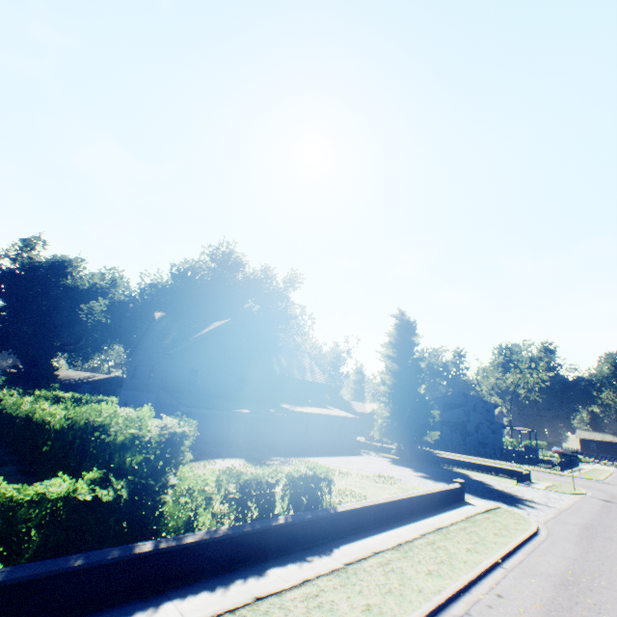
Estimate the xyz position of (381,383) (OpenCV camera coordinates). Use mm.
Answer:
(18669, 19163, 79125)

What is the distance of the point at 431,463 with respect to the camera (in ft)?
99.1

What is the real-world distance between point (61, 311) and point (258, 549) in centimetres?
6664

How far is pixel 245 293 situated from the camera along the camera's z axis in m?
47.9

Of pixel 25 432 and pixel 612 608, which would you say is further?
pixel 25 432

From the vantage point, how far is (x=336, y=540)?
9047mm

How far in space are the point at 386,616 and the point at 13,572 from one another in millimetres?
6303

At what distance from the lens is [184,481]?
721 centimetres

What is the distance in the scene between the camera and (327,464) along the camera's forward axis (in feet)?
74.4

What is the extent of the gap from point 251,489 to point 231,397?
21932 millimetres

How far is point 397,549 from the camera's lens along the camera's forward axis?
884cm

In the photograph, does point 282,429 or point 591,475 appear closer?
point 282,429

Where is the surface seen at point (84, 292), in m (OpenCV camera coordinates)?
(-40.21, -2.85, 55.34)

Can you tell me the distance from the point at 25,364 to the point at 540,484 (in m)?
75.9

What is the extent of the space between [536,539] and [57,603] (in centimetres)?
1464

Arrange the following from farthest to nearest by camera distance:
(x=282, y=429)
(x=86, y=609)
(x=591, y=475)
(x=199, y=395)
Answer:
1. (x=591, y=475)
2. (x=282, y=429)
3. (x=199, y=395)
4. (x=86, y=609)

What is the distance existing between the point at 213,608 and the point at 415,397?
1252 inches

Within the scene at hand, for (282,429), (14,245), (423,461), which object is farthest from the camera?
(14,245)

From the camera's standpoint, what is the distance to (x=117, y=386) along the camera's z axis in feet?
176

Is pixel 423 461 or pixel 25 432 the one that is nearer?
pixel 25 432

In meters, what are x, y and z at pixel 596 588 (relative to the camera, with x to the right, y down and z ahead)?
(7.56, 7.36, 8.11)

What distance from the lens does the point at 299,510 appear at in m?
9.26

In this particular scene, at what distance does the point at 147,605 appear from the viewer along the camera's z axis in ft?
17.6
